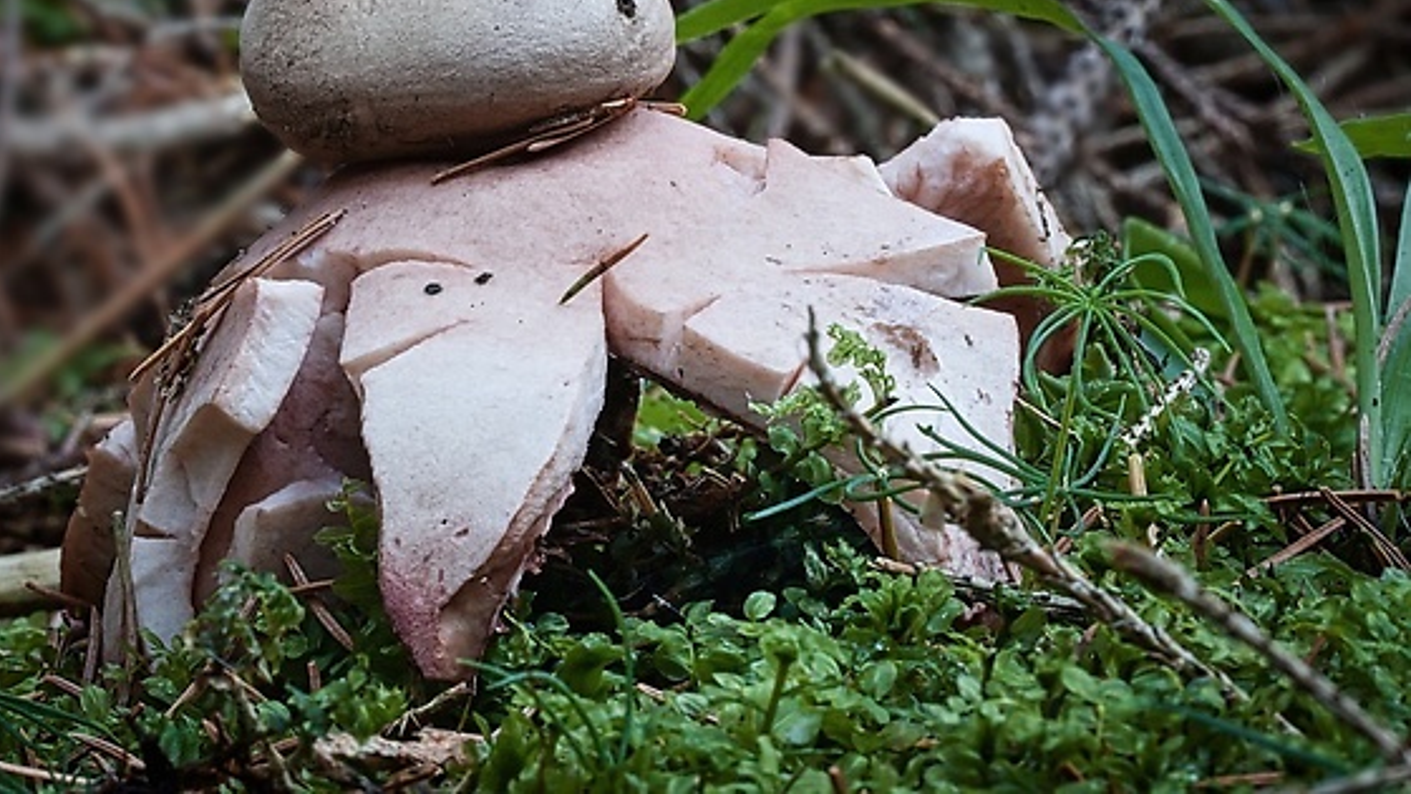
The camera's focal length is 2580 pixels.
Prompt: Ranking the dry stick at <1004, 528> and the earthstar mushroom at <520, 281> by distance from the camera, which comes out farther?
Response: earthstar mushroom

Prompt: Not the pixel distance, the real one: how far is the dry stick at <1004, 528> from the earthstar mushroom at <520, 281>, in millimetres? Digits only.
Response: 61

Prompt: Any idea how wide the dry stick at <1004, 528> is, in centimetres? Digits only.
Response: 0.4

